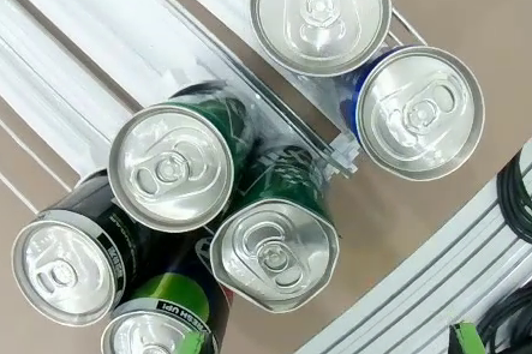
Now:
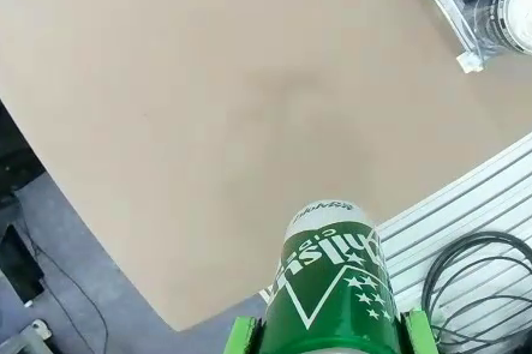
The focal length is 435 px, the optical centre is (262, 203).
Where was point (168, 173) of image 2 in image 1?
out of view
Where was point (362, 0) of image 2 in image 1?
hidden
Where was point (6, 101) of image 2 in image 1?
out of view
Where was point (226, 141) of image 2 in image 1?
out of view
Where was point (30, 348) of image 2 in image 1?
out of view
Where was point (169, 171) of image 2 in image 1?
out of view
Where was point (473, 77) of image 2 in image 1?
hidden
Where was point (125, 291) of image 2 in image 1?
out of view
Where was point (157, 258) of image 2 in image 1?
out of view
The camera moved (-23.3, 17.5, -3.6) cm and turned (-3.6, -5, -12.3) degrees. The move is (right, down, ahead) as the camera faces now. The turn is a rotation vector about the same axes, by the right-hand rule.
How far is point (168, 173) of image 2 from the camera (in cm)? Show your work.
In image 1: out of view, so can't triangulate
Depth ≈ 50.0 cm
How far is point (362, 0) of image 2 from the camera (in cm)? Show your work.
In image 1: hidden, so can't triangulate
Depth ≈ 38.8 cm
